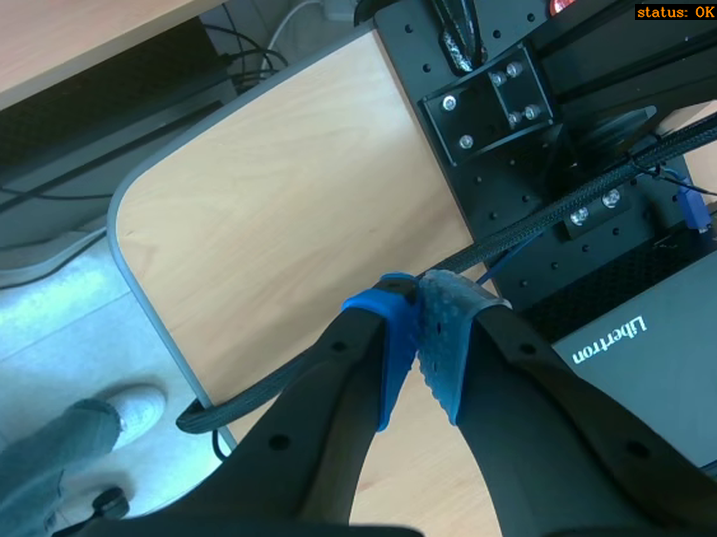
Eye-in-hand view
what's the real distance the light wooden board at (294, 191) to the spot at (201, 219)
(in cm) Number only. 6.9
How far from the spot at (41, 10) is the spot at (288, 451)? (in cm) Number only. 40.6
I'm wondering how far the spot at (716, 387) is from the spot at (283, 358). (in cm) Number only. 31.8
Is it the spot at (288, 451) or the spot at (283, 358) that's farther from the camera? spot at (283, 358)
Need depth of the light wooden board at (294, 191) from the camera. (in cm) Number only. 36.9
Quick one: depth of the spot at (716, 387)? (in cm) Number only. 35.0
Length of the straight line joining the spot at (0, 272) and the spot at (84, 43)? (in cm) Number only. 86.9
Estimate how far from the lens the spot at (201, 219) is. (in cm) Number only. 36.3
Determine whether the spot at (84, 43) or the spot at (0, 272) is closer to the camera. spot at (84, 43)
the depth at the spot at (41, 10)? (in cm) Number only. 35.1
